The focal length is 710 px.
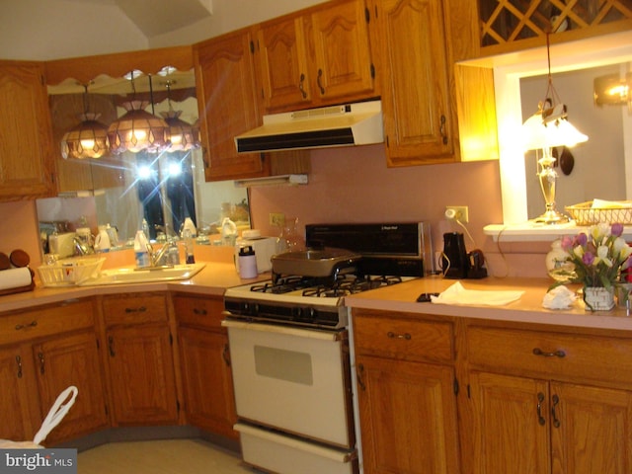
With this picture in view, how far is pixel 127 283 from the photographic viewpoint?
13.0 ft

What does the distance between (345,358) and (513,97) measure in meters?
1.40

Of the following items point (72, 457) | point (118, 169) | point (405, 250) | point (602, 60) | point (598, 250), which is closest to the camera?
point (72, 457)

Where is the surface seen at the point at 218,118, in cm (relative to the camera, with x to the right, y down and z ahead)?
(-56, -68, 405)

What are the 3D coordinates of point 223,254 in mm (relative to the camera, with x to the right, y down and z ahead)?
(-591, 111, 4523)

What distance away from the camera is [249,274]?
12.6 ft

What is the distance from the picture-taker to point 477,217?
3348 millimetres

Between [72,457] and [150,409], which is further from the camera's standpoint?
[150,409]

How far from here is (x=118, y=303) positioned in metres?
3.95

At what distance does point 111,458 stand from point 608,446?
2.66 meters

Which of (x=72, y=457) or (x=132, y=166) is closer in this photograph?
(x=72, y=457)

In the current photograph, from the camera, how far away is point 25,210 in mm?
4402

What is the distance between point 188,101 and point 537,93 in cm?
227

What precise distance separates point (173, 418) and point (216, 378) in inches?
17.8

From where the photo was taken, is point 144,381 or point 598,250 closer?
point 598,250

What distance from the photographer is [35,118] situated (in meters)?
4.21

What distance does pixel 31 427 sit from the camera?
3727 millimetres

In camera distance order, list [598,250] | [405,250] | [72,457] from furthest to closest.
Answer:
[405,250]
[598,250]
[72,457]

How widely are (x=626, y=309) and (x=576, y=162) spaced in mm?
961

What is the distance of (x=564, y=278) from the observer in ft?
9.14

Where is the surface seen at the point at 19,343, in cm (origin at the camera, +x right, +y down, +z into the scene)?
(-154, 55, 368)

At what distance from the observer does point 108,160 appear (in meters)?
4.68

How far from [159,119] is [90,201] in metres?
0.70
